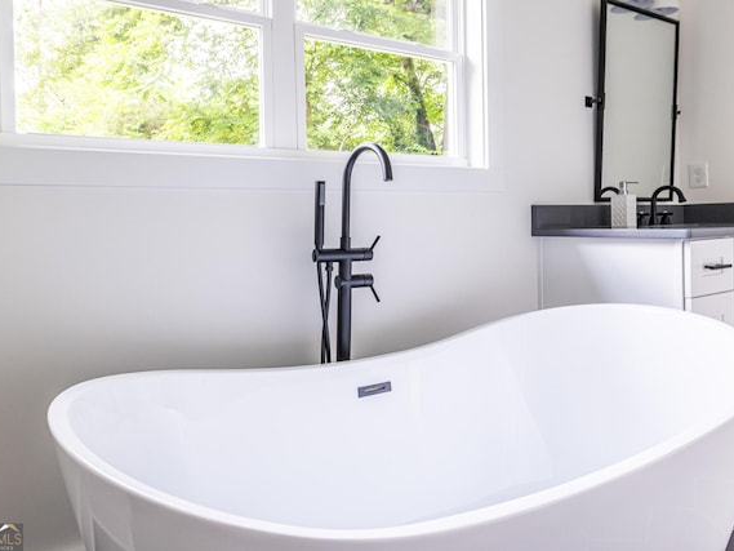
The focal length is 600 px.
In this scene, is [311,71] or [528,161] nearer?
[311,71]

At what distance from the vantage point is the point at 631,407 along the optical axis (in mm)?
1716

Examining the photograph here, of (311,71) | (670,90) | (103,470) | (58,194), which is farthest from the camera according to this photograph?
(670,90)

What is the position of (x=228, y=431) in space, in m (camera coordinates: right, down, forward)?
(-0.32, 0.36, 1.39)

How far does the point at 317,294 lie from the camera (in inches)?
73.3

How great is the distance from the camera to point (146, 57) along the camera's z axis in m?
1.65

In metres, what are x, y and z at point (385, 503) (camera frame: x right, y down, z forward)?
(0.05, 0.59, 1.57)

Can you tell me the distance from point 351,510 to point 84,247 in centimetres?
93

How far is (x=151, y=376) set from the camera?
4.32 ft

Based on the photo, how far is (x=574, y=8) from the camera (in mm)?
2532

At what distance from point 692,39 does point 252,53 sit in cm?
229

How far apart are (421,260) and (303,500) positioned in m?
0.94

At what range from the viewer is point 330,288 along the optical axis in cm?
179

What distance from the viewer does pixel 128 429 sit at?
1215mm

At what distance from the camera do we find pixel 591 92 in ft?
8.53

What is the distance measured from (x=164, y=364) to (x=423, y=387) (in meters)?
0.70

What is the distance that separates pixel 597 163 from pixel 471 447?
1.50 m

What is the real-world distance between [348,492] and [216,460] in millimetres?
364

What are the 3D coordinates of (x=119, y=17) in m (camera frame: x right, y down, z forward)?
(-0.66, -0.69, 1.60)

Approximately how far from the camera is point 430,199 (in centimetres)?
211

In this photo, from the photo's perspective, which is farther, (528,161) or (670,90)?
(670,90)

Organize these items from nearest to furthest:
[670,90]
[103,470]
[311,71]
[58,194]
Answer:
[103,470] → [58,194] → [311,71] → [670,90]

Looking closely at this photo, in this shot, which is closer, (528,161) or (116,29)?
(116,29)
